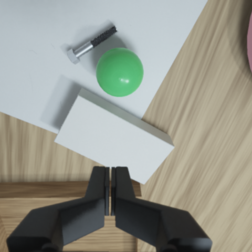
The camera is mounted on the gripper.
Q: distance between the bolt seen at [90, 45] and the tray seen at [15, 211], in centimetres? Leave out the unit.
32.0
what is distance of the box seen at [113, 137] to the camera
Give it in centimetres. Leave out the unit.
29.6
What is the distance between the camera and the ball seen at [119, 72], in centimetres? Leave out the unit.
23.7
